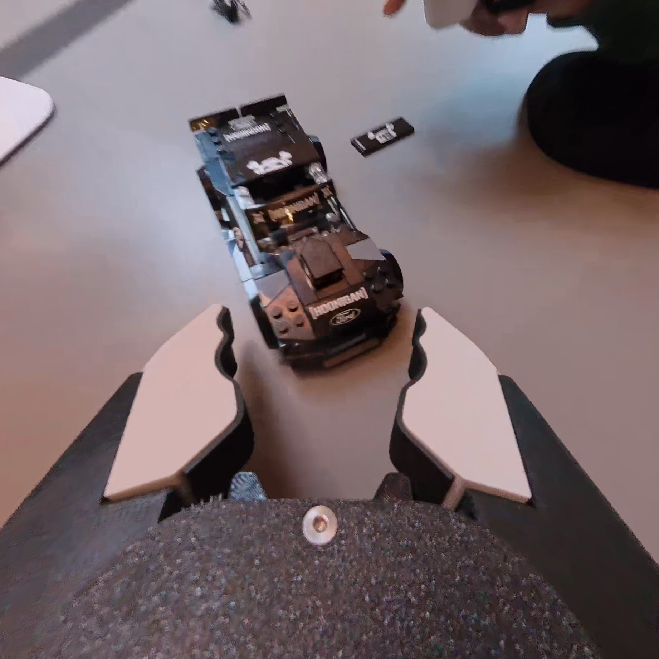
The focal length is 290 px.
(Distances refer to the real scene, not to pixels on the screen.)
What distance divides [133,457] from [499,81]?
0.354 m

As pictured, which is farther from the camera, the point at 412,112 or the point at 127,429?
the point at 412,112

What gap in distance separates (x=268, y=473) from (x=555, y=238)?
222 mm

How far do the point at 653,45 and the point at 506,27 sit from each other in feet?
0.358

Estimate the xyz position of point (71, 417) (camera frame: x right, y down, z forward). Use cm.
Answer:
(-12.6, 4.3, 14.0)

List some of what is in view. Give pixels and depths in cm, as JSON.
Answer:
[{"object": "lego car", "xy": [294, 239], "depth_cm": 15.0}, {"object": "grey table", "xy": [93, 280], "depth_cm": 16.6}, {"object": "small printed black tile", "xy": [382, 135], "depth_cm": 21.3}]

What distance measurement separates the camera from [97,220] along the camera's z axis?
181mm

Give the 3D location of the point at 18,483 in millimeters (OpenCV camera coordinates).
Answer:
(-140, 69, 129)

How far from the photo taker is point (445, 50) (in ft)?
0.849

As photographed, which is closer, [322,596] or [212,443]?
[322,596]

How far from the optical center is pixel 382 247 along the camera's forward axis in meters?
0.181

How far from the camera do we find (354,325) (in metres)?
0.141

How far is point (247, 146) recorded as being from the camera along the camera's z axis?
0.162m

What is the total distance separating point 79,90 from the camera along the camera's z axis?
22.4 centimetres

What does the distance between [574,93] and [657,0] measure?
0.051m

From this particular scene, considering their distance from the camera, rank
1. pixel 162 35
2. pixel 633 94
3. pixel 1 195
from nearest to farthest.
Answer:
pixel 1 195 → pixel 633 94 → pixel 162 35

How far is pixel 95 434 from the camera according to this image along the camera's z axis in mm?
66

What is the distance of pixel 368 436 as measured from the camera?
0.142m
